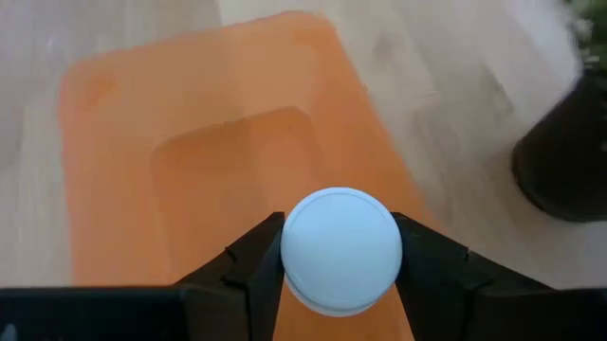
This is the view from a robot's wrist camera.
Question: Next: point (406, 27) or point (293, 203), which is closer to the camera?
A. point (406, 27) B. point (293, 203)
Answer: B

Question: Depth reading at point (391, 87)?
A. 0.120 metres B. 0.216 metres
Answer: B

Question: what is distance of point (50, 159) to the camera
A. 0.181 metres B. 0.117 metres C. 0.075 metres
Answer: A

